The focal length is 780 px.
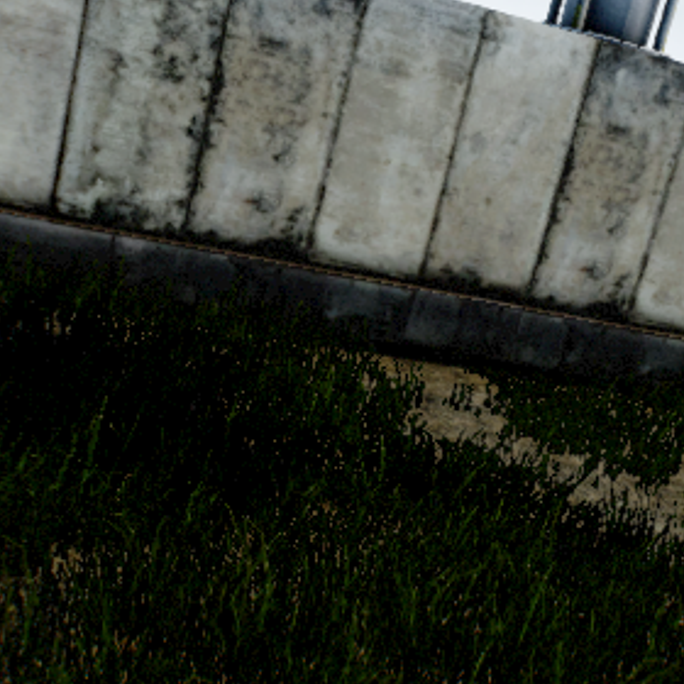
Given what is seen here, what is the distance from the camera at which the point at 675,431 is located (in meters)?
8.06

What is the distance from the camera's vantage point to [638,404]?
26.8ft

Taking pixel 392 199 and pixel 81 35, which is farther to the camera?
pixel 392 199

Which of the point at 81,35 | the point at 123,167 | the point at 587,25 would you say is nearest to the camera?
the point at 81,35

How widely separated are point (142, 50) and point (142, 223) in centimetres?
168

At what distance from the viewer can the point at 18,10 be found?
703 cm

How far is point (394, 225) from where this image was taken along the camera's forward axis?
8055mm

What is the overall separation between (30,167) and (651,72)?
6254mm

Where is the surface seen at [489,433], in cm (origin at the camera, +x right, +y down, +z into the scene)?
(140, 82, 745)

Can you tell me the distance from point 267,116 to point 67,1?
2.04m

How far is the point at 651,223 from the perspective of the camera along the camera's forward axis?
324 inches

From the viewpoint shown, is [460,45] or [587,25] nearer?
[460,45]

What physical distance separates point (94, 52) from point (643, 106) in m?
5.51

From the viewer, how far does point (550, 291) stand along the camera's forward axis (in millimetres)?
8476

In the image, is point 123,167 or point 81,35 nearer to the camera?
point 81,35

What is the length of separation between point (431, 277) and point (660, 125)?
2.97 m

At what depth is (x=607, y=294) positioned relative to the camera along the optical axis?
8.53 metres

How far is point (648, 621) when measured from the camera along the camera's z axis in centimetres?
485

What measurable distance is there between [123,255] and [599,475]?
4.87 metres

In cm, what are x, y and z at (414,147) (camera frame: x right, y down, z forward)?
(74, -199, 774)

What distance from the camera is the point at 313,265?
817 cm

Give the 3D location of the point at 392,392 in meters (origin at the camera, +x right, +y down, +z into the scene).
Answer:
(0.49, 0.42, 7.38)

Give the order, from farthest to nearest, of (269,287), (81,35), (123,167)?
1. (269,287)
2. (123,167)
3. (81,35)
